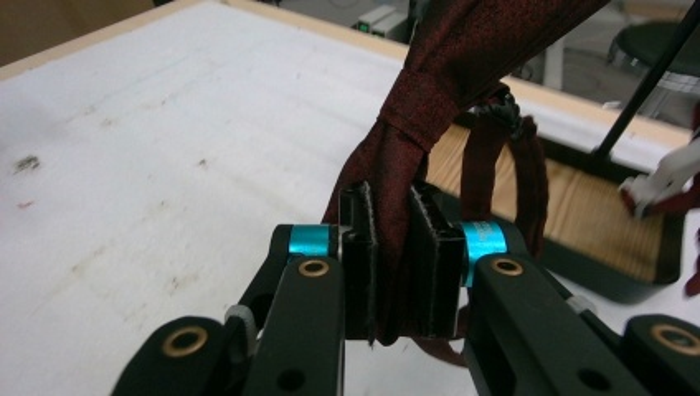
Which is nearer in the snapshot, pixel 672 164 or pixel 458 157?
pixel 672 164

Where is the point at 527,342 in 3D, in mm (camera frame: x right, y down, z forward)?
(25, 21, 51)

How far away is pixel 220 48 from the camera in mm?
448

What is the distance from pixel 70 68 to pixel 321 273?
51.5 cm

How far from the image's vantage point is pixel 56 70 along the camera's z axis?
425mm

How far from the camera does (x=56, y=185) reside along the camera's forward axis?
29.4 cm

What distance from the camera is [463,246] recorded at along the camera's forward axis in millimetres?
75

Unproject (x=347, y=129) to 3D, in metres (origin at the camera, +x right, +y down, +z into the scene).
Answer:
(-0.002, -0.063, 0.333)

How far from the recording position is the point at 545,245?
22.0 cm

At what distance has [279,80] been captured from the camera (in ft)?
1.288

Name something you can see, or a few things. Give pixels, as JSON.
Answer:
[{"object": "dark red bow tie", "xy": [428, 124]}]

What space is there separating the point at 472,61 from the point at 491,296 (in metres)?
0.057

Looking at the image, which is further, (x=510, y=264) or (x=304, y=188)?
(x=304, y=188)

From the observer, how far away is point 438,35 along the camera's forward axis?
88 millimetres

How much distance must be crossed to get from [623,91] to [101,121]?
1.794m

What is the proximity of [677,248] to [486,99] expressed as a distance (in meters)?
0.197

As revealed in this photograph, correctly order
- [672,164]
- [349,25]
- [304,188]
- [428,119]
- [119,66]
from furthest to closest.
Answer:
[349,25]
[119,66]
[304,188]
[672,164]
[428,119]

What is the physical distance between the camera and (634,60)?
0.871 metres
